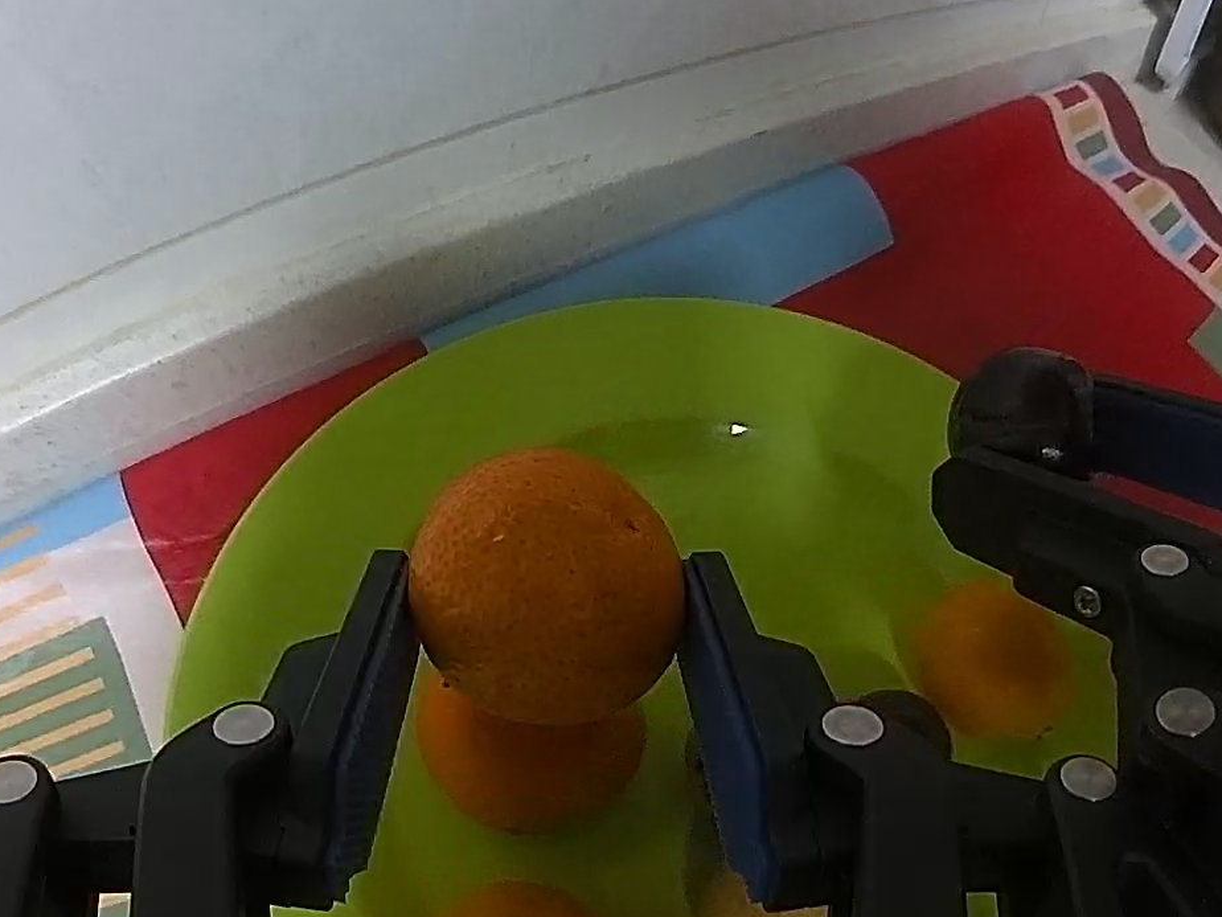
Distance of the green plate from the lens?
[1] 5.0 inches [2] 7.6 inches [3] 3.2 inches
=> 2
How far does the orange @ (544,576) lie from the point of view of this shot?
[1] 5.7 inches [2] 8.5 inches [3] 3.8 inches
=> 3
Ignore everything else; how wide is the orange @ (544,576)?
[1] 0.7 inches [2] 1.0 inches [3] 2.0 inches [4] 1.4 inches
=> 4
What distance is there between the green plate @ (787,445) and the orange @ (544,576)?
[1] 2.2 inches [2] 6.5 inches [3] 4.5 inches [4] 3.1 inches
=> 3
